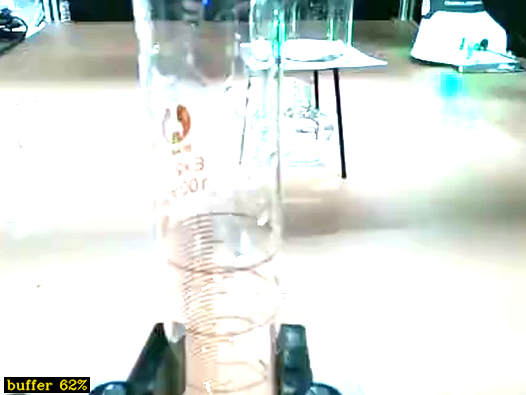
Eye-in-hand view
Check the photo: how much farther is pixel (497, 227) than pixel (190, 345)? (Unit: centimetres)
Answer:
It's 37.0cm farther away.
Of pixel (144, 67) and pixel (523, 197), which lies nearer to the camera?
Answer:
Pixel (144, 67) sits closer.
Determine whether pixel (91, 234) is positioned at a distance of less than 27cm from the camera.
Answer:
No.
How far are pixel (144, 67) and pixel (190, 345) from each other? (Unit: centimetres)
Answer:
Somewhere around 6.9cm.
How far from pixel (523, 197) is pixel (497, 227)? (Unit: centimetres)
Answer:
About 8.4cm apart.
